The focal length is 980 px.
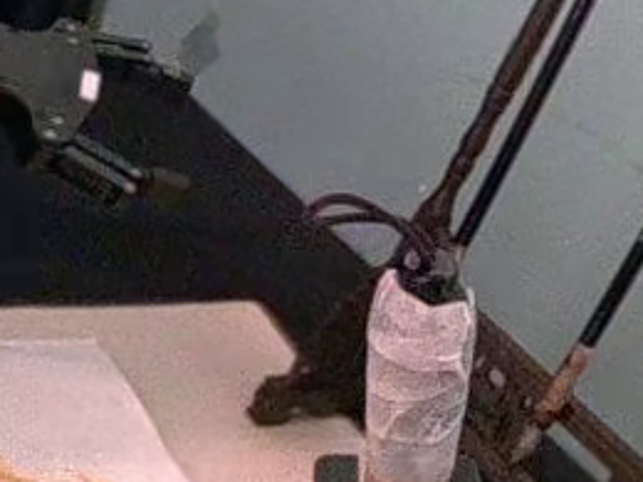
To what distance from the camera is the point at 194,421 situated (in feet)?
1.642

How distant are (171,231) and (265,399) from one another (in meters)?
0.199

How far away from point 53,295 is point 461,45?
339 millimetres

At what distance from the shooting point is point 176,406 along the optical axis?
505 mm

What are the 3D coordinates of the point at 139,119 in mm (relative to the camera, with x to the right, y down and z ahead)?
(-156, -105, 839)

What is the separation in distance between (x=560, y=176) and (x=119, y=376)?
308 mm

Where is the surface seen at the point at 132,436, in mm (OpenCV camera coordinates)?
(-88, 91, 466)

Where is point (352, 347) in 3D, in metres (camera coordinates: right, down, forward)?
(0.017, 0.056, 0.521)

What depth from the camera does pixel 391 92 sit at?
75.0 cm

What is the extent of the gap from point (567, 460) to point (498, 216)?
0.550 feet

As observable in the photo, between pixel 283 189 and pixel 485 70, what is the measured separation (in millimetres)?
223

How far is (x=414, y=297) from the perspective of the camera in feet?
0.388

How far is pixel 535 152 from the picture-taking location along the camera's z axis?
647 millimetres

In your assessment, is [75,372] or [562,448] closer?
[75,372]

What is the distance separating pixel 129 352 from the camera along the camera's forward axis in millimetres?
529

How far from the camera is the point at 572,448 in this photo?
2.026 feet

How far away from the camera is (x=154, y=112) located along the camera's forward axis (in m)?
0.872

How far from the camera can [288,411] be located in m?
0.524

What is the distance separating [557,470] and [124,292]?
28.8 cm
